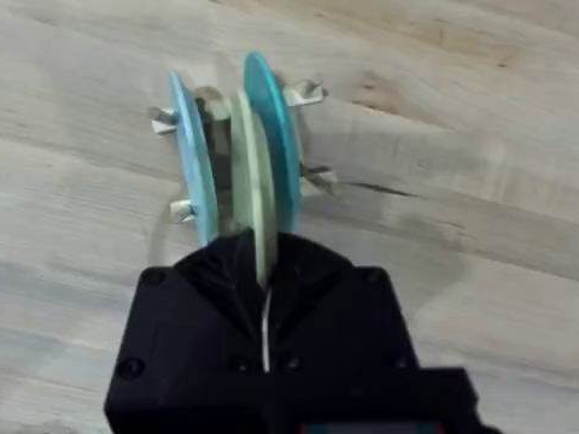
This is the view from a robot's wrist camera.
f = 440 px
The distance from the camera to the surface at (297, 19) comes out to 329 millimetres.
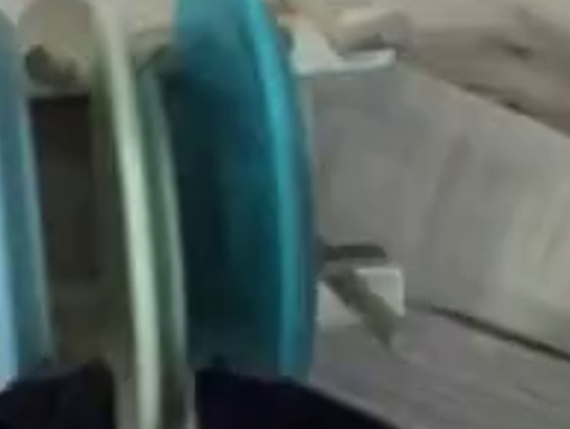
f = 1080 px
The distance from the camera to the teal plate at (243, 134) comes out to 216 millimetres.
